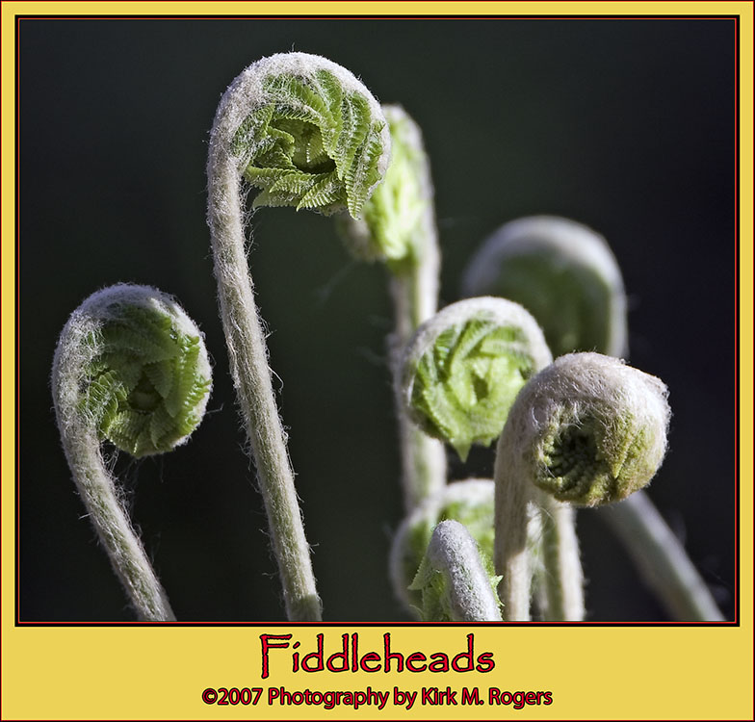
I need to know: is the surface at [551, 583] nearer the camera than the drooping fern head near [306, 134] is?
[a] Yes
[b] No
[b]
Give me the depth of the green fern spiral near [141, 369].
[a] 0.168 m
[b] 0.506 m
[c] 0.243 m
[d] 0.350 m
[c]
Give me the range from the camera to the surface at [188, 338].
[a] 0.506 m
[b] 0.349 m
[c] 0.734 m
[d] 0.240 m
[d]
What's the z-distance of the surface at [315, 200] from the camera?
[a] 0.233 m
[b] 0.152 m
[c] 0.357 m
[d] 0.100 m
[a]
How far back from the lens is the surface at [268, 174]?
[a] 0.108 m
[b] 0.073 m
[c] 0.159 m
[d] 0.234 m
[d]
